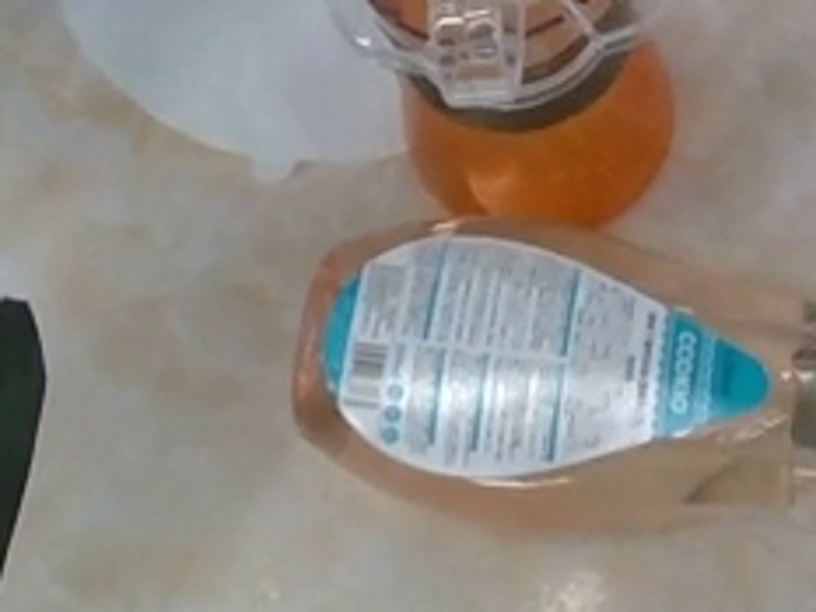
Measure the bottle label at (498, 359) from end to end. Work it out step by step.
Real size ~ 12.5 cm
Edge pixels: (324, 340), (769, 389)
Size in pixels = sqrt((769 - 324)**2 + (389 - 340)**2) = 448 px
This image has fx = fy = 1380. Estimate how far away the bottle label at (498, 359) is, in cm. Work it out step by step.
Depth = focal length * real size / size in pixels = 1380 * 12.5 / 448 = 38.5 cm
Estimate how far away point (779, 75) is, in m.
0.460
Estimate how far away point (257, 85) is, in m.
0.487
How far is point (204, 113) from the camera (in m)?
0.486
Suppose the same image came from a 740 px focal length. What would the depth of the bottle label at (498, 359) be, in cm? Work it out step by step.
Depth = focal length * real size / size in pixels = 740 * 12.5 / 448 = 20.6 cm
